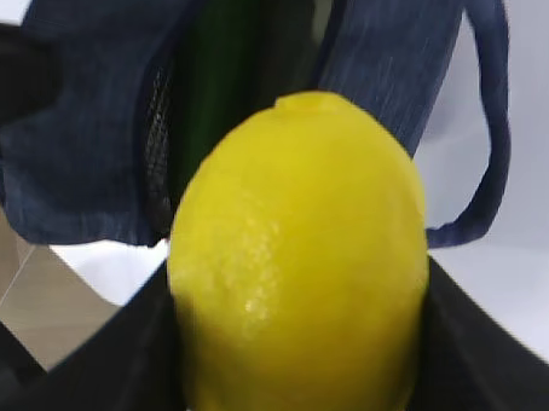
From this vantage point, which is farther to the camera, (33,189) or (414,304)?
(33,189)

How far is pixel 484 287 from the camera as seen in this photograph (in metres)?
0.367

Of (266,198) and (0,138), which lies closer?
(266,198)

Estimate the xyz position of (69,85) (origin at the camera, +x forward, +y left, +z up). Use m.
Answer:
(0.210, 0.072, 0.042)

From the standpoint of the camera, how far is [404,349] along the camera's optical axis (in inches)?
3.83

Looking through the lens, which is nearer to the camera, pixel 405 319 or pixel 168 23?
pixel 405 319

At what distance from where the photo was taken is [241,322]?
9.2 centimetres

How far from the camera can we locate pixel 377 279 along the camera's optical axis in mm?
92

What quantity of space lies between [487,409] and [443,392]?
1.9 centimetres

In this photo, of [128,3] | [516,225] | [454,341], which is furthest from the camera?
[516,225]

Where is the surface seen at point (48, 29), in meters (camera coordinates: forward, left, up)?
(0.198, 0.074, 0.058)

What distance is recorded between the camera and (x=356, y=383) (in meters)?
0.093

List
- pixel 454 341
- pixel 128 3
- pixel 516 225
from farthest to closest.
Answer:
pixel 516 225 > pixel 128 3 > pixel 454 341

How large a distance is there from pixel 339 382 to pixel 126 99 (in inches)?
6.04

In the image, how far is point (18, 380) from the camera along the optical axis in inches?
18.92

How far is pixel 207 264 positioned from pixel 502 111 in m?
0.293

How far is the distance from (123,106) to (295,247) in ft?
0.475

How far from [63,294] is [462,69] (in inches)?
56.81

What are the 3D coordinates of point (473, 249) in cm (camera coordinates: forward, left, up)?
(36.9, -12.4, -2.8)

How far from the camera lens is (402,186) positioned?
0.101 m

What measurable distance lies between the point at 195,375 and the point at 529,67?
320mm

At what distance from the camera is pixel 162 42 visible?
8.11 inches

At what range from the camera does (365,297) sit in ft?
0.300
